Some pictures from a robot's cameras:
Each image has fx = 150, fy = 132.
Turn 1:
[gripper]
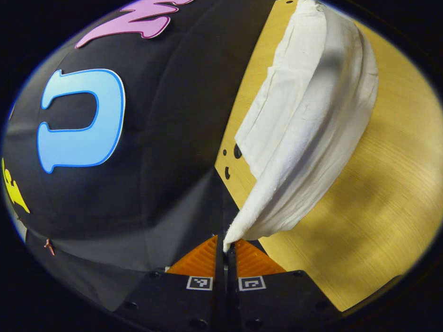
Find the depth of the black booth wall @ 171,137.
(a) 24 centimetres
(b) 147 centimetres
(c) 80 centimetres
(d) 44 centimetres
(d)
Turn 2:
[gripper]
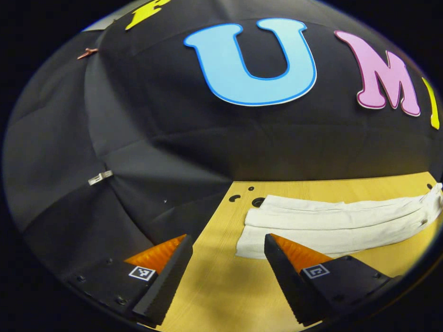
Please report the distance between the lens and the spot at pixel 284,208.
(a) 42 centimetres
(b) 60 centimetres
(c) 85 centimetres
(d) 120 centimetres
(a)
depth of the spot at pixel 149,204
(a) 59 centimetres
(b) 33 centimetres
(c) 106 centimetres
(a)
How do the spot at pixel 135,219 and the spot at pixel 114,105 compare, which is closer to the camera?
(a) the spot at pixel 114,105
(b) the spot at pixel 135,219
(a)
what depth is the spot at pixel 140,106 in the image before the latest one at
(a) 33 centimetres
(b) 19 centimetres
(a)
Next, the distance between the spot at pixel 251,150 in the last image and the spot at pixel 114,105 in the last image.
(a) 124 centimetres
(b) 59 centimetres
(b)
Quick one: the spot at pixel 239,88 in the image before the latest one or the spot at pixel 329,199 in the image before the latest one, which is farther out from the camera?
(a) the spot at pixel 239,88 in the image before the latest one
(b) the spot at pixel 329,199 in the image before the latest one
(a)
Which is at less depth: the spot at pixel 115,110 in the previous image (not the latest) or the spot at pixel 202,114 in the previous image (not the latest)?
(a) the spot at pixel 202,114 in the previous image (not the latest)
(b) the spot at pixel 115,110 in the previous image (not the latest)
(b)
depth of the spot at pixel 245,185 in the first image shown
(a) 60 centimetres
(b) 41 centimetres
(b)
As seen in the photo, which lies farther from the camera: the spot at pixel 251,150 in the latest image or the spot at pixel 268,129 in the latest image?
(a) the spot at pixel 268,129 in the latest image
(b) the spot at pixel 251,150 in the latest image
(b)
